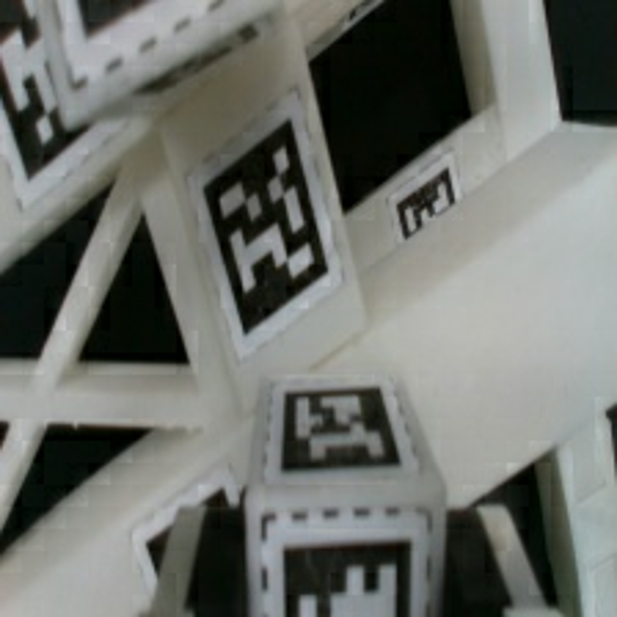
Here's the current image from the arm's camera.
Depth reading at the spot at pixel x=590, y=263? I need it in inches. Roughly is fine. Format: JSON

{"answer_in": 4}

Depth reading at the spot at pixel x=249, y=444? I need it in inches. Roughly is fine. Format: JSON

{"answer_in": 4}

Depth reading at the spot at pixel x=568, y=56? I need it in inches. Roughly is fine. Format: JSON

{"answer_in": 7}

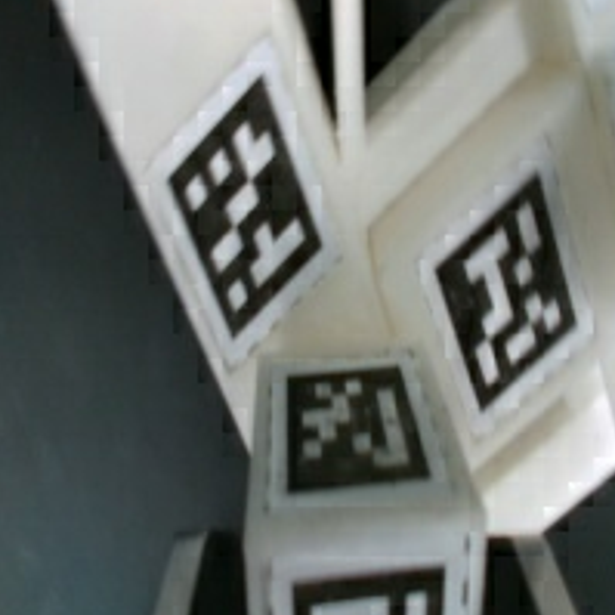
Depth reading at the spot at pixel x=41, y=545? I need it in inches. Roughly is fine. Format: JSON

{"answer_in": 9}

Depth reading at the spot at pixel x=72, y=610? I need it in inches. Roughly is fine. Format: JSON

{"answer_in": 9}

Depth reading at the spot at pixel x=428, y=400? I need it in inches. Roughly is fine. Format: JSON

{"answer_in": 3}

